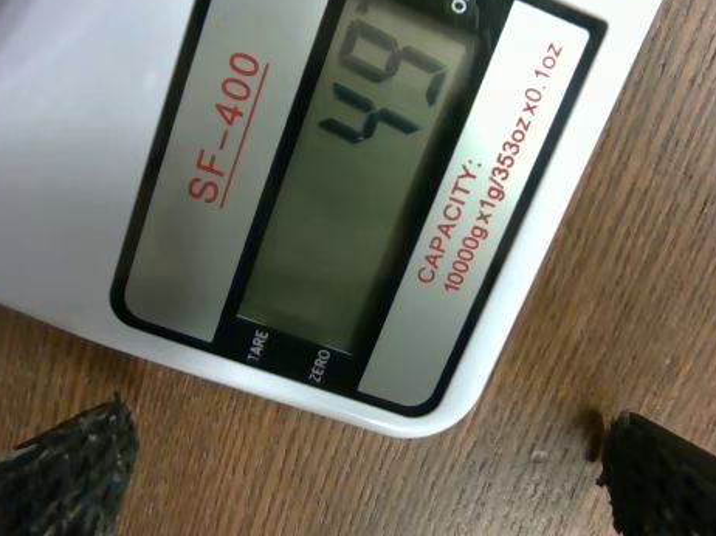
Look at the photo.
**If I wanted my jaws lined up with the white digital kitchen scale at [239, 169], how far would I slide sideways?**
2.0 centimeters left.

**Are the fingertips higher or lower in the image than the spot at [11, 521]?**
Higher.

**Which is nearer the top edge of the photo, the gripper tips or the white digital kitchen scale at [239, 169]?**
The white digital kitchen scale at [239, 169].

